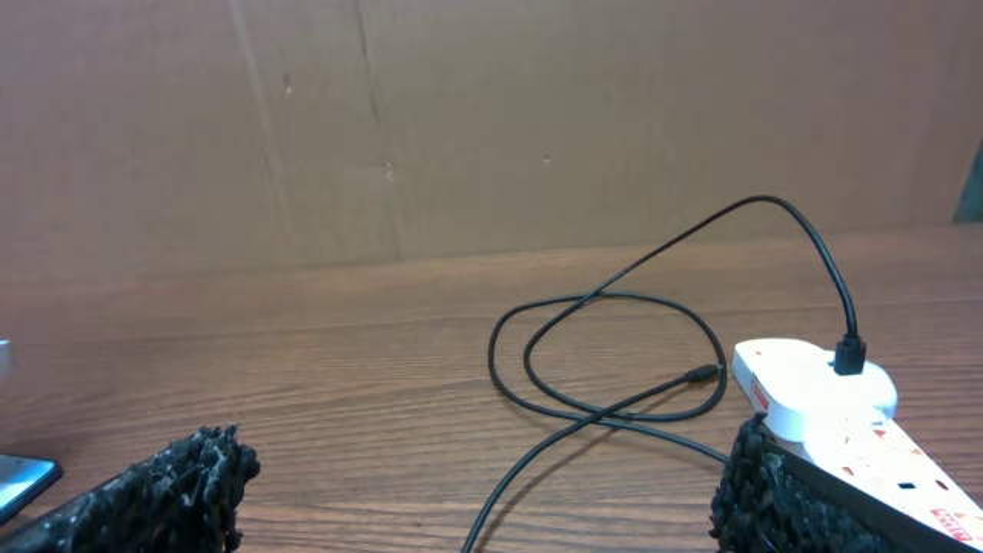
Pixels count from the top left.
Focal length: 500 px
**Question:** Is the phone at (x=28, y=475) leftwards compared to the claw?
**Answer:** Yes

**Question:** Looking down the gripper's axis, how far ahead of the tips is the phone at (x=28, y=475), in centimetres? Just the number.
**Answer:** 18.7

